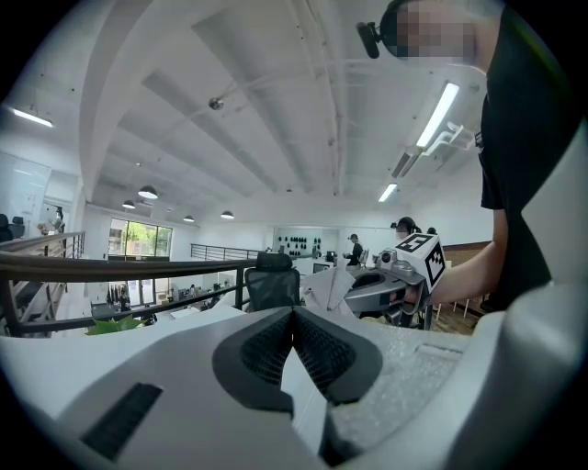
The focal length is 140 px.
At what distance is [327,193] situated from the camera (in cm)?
521.5

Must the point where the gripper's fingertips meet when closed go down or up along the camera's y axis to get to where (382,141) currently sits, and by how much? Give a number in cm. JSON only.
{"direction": "up", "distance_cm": 205.8}

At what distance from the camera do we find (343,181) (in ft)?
13.372

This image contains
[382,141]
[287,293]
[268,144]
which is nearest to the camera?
[287,293]

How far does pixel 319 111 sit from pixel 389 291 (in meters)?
2.958

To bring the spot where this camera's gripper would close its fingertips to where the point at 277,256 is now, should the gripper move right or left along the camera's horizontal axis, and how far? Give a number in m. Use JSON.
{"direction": "left", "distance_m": 0.154}

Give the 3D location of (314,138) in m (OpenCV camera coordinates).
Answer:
(0.465, -2.160, 2.709)

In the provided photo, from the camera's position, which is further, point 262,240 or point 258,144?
point 262,240

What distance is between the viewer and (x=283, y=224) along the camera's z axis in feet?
17.954

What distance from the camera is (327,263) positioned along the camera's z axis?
193.1 cm

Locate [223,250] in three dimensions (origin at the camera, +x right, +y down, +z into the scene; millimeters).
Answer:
(-3151, 693, 5838)

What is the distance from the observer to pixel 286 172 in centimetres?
423.4

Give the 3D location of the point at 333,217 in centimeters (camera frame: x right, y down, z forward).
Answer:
(147.5, -66.7, 507.9)

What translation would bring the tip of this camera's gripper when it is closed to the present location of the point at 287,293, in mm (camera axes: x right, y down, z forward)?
(-67, 463, 1055)

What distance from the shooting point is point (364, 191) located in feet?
15.331

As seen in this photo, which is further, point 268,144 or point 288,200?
point 288,200

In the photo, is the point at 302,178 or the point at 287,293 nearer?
the point at 287,293

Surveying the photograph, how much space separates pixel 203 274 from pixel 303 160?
3.745 m

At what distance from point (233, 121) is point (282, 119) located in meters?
1.014

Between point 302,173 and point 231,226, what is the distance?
3.830m

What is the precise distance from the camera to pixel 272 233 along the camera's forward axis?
5.763 meters

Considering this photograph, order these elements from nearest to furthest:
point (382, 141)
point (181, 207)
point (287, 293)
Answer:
point (287, 293), point (382, 141), point (181, 207)

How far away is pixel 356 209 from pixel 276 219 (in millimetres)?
3130

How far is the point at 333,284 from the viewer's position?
16.4 cm

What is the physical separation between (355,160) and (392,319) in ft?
12.830

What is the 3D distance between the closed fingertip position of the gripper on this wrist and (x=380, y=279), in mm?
153

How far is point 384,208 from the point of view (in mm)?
4612
